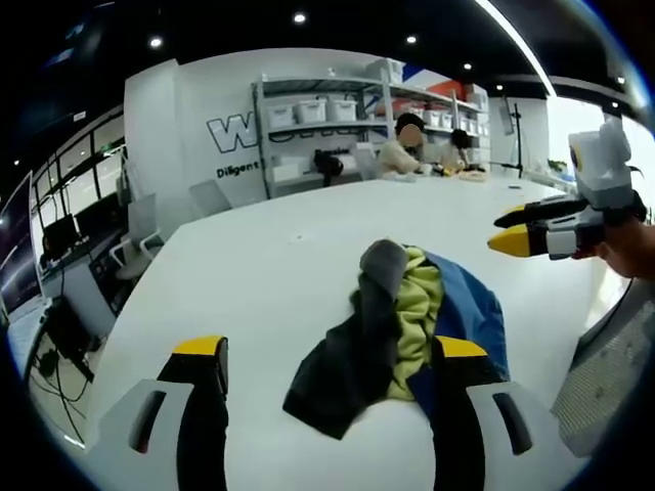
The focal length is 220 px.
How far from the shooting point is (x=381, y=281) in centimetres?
22.8

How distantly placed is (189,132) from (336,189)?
2.140 meters

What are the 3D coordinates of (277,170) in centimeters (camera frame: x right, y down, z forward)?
(-53.7, -73.6, 201.6)

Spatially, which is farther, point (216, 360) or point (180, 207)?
point (180, 207)

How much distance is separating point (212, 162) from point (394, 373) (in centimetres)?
271.9

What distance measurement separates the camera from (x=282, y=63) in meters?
2.037

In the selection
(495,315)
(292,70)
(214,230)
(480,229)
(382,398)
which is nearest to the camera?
(382,398)

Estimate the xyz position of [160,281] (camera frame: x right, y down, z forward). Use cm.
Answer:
(-43.0, 9.3, 41.2)

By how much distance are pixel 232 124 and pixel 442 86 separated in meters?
4.103

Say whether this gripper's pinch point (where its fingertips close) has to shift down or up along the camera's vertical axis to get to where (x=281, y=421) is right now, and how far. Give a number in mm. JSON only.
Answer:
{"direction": "down", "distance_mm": 118}

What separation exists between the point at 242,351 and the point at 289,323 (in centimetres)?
7.7

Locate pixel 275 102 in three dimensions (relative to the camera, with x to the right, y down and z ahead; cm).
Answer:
(-70.2, -177.0, 222.6)

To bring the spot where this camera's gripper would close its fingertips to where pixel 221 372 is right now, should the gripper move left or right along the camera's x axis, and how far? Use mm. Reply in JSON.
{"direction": "left", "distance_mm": 48}

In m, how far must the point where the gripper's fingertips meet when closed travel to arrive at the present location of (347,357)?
0.087

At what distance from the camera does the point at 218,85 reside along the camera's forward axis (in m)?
1.833

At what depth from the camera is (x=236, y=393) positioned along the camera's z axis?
17.9 centimetres

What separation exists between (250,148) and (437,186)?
221.4 centimetres

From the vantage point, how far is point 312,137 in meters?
2.602

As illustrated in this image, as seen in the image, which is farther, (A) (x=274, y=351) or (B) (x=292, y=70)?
(B) (x=292, y=70)

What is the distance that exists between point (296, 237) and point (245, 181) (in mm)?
2249

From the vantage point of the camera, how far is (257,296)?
343 millimetres

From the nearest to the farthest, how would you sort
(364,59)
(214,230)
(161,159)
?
(214,230) < (161,159) < (364,59)

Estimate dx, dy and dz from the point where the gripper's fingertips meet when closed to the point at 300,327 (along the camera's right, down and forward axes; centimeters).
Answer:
(-4.0, 6.0, 14.8)

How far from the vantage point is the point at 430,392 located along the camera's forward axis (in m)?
0.147

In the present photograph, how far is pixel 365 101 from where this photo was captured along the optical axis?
267.8 cm

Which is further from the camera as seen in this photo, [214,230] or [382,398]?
[214,230]

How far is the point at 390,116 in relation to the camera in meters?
2.219
